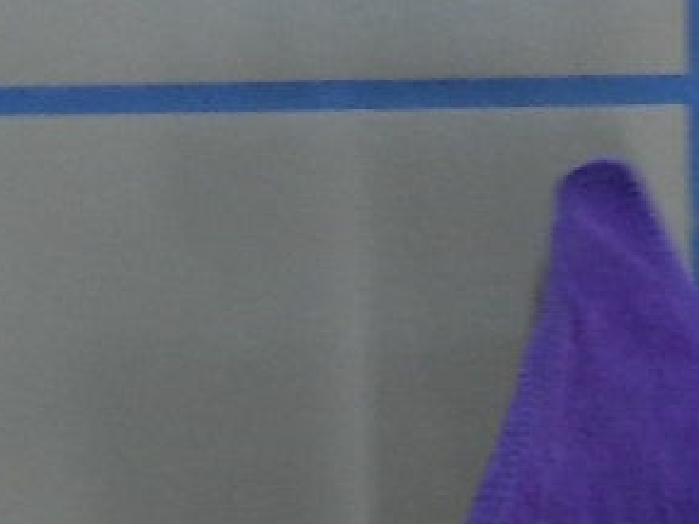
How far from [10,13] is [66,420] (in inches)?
5.84

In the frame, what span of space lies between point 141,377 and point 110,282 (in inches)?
1.40

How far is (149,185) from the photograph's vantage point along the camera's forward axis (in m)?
0.399

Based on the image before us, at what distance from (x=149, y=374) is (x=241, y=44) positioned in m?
0.121

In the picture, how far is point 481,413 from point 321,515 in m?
0.066

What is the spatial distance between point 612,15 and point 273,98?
0.391ft

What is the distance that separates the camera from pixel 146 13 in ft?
1.323

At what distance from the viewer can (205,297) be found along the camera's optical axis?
39.5 cm

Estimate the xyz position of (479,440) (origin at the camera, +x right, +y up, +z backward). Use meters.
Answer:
(0.045, -0.061, -0.384)

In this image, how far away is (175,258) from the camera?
39.6 centimetres

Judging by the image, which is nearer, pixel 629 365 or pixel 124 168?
pixel 629 365

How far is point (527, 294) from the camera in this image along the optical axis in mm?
386

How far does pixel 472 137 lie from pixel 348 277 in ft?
0.212

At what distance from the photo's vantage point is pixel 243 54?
15.72 inches

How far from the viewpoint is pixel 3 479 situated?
1.298 ft

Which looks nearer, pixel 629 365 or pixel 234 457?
pixel 629 365

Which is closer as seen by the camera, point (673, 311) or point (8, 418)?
point (673, 311)

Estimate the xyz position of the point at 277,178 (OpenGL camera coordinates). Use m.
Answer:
(-0.025, 0.029, -0.396)

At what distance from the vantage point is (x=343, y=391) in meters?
0.389

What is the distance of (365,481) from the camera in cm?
38.6

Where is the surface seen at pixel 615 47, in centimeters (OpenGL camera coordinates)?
(9.0, 7.3, -38.9)
